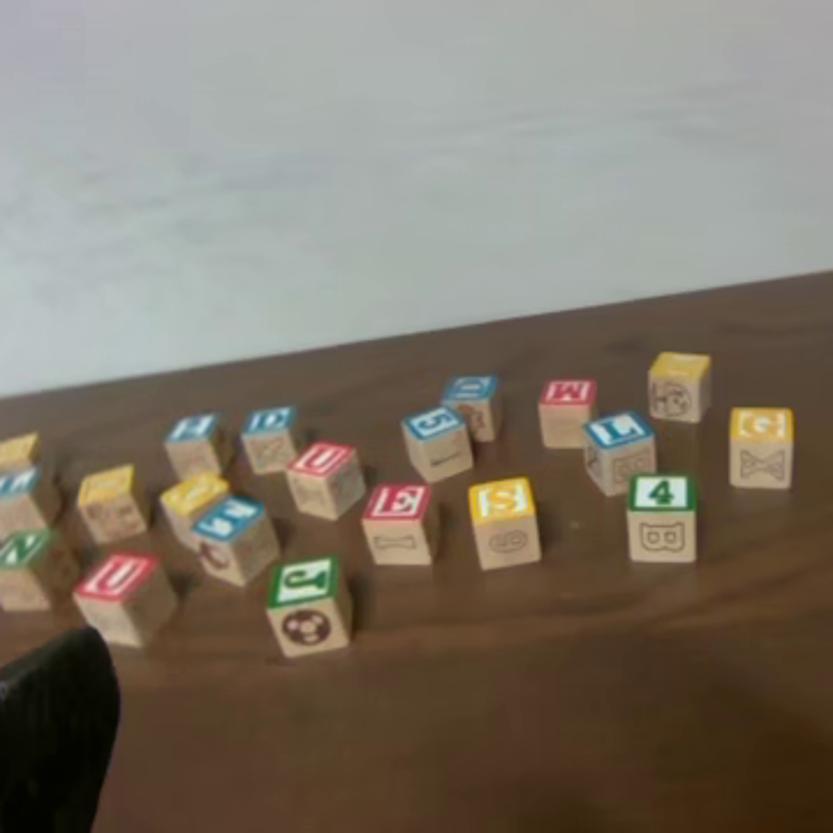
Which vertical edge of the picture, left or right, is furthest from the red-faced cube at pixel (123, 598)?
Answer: right
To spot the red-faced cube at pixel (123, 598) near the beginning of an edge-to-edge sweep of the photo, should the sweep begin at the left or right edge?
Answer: left
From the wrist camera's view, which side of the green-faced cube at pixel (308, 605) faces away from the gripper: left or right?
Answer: left
